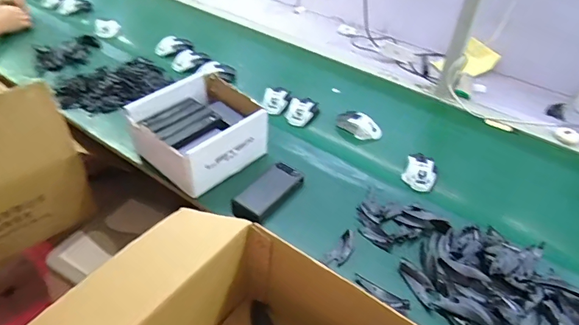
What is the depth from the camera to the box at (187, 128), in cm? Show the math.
Opposite edges: (146, 161), (248, 97)
Actual size parallel to the image plane ≈ 26.2 cm
Size in pixels = √((248 - 146)² + (161 - 97)²) = 120 px
Focal length ≈ 420 px
Depth = focal length × actual size / size in pixels = 420 × 26.2 / 120 = 91.7 cm
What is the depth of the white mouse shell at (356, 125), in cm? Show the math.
Opposite edges: (340, 113), (380, 138)
Actual size parallel to the image plane ≈ 11.8 cm
Size in pixels = √((380 - 340)² + (138 - 113)²) = 47 px
Depth = focal length × actual size / size in pixels = 420 × 11.8 / 47 = 105.4 cm
